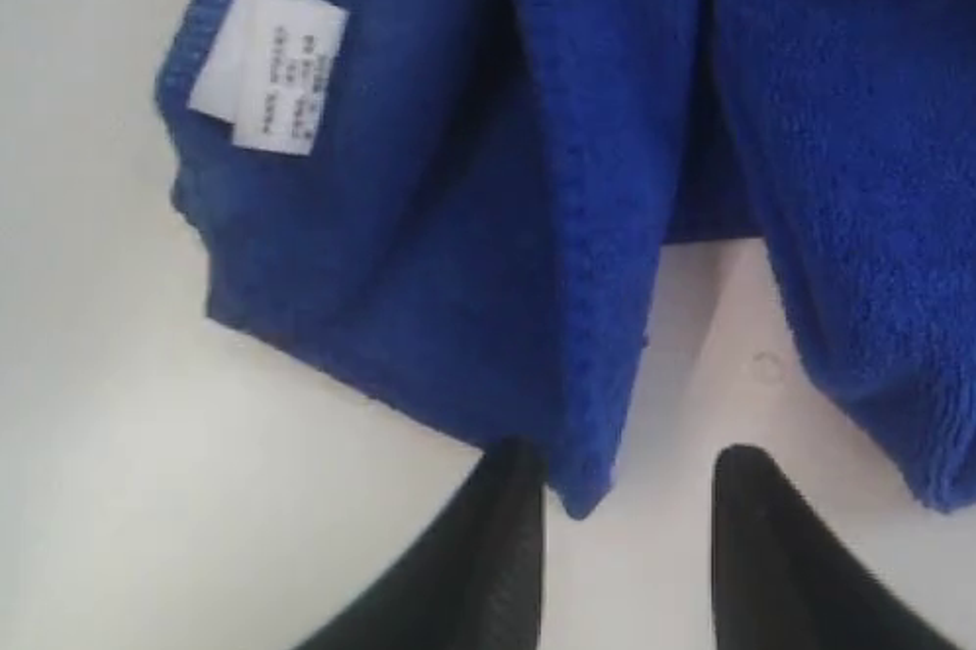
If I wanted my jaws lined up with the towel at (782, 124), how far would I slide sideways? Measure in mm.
right: 27 mm

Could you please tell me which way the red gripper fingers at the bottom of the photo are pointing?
They point upward, but they're black.

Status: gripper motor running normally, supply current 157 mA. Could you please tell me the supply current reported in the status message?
The reported supply current is 157 mA.

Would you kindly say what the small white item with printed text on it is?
A fabric label.

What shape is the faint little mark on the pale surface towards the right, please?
Roughly a ring.

